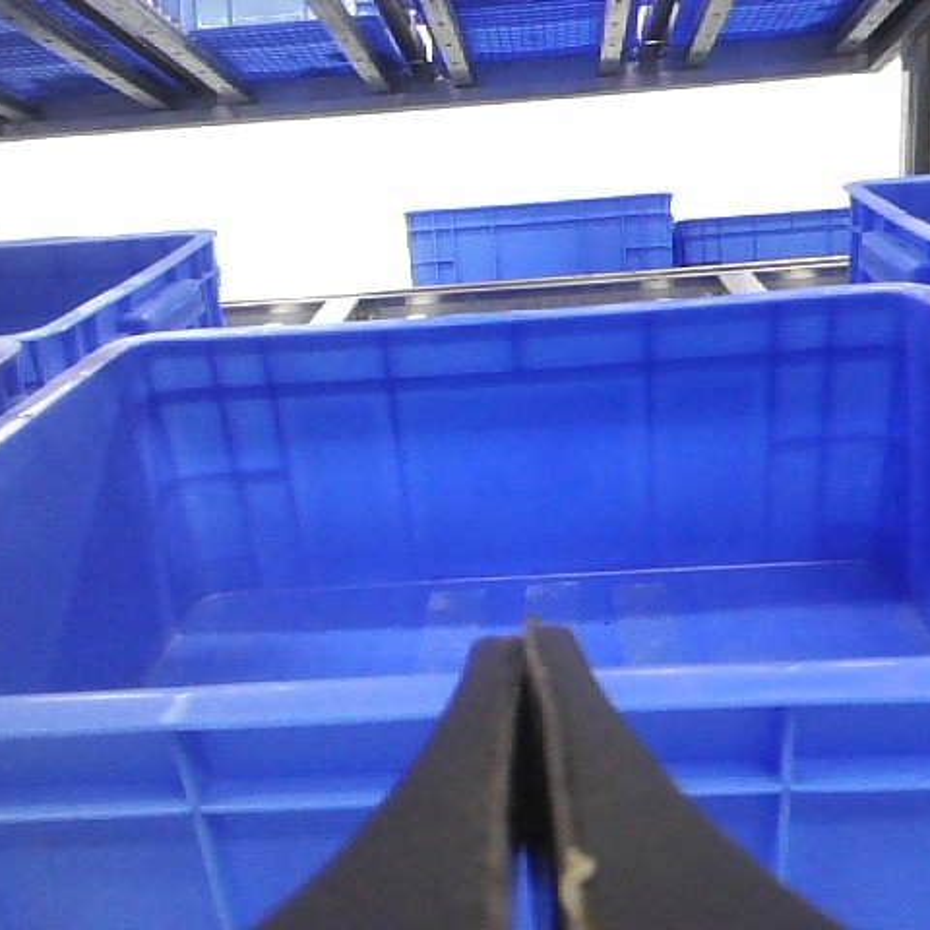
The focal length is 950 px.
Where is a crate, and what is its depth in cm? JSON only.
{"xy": [613, 233], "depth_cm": 153.6}
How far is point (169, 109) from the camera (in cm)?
209.5
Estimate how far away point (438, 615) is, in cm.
53.3
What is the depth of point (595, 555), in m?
0.550
